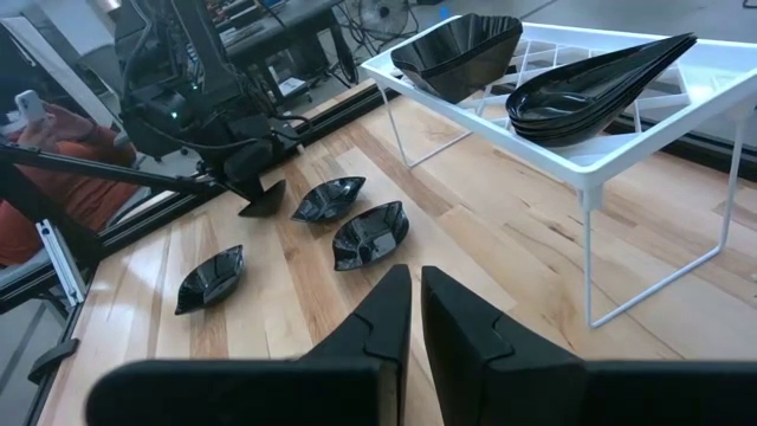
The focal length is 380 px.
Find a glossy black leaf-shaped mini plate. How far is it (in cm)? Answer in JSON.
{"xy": [369, 237], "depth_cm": 42.4}
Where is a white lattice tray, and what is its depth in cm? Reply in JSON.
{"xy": [705, 88], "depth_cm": 21.7}
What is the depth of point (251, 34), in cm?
122.2
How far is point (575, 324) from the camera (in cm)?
28.5
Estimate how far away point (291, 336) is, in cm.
37.5
